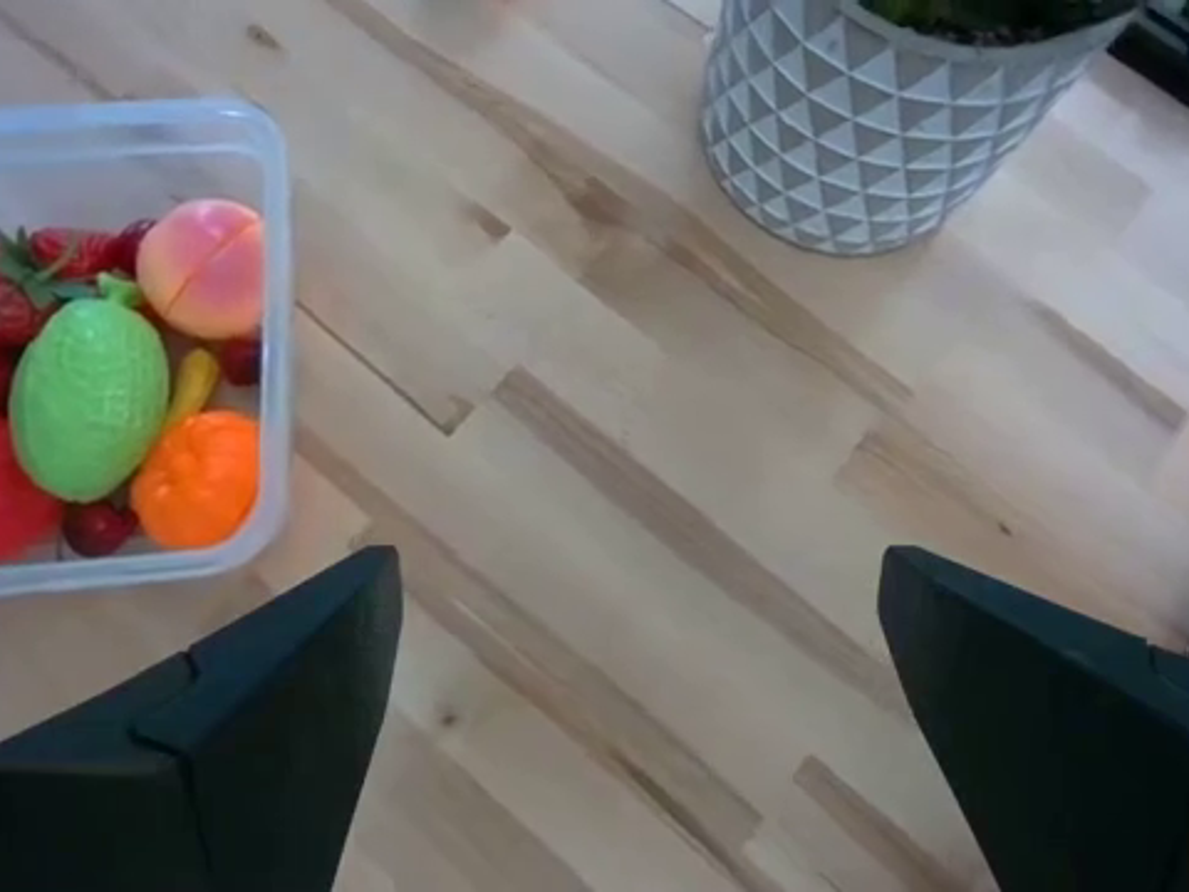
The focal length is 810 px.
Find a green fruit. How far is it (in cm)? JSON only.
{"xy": [87, 397], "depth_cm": 25.7}
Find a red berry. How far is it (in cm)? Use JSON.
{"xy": [100, 524], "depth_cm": 28.7}
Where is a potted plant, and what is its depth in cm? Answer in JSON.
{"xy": [875, 97], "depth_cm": 26.6}
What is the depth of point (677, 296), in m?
0.350
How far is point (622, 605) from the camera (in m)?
0.313
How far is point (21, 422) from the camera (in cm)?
26.0
